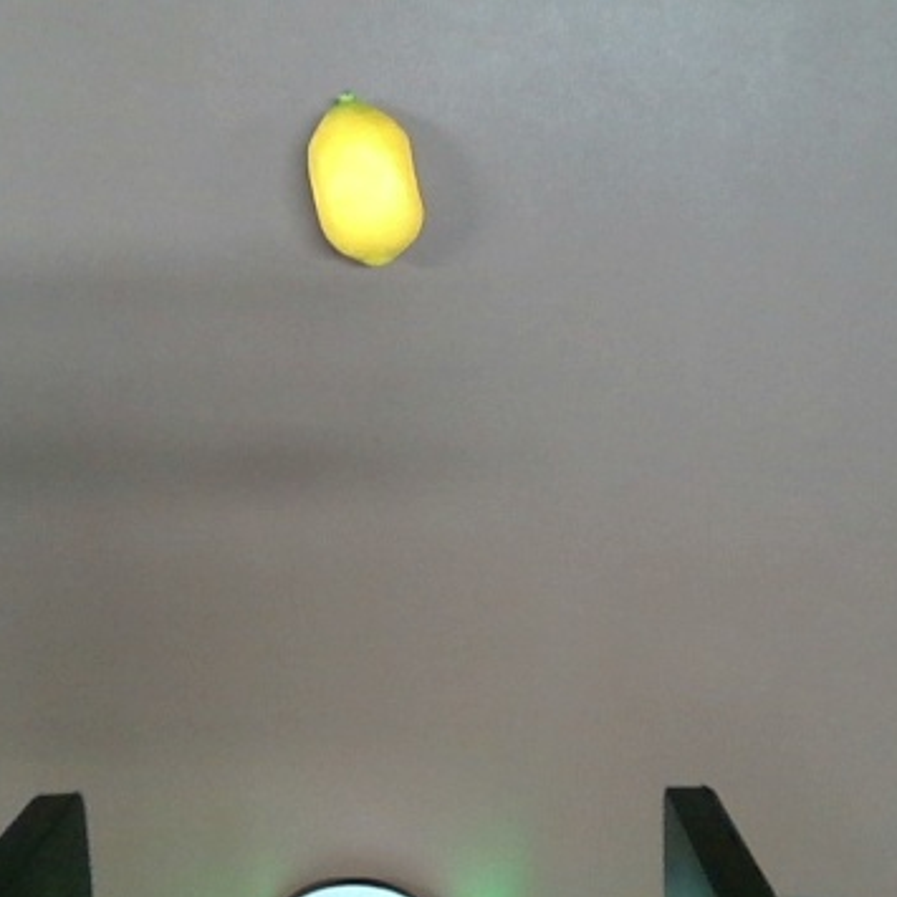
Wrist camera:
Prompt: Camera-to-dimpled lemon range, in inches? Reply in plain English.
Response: In this image, the depth of the dimpled lemon is roughly 20.4 inches.

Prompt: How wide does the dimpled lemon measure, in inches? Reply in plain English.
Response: A gripper closing on the dimpled lemon needs an opening of about 2.2 inches.

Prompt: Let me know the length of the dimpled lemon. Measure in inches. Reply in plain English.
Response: The longest measurement of the dimpled lemon is around 3.7 inches.

